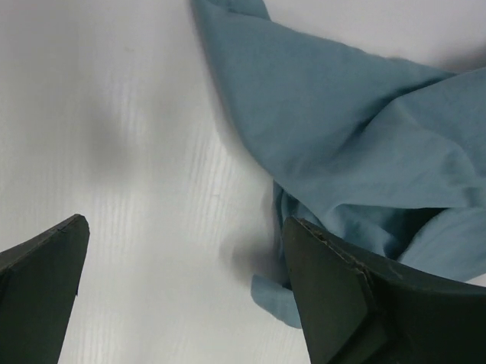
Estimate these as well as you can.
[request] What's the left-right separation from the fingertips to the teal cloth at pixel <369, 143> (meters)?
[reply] The left/right displacement of the teal cloth at pixel <369, 143> relative to the tool tip is 0.131 meters right.
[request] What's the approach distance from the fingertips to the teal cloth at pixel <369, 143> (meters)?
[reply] The approach-axis offset between the TCP and the teal cloth at pixel <369, 143> is 0.095 meters.
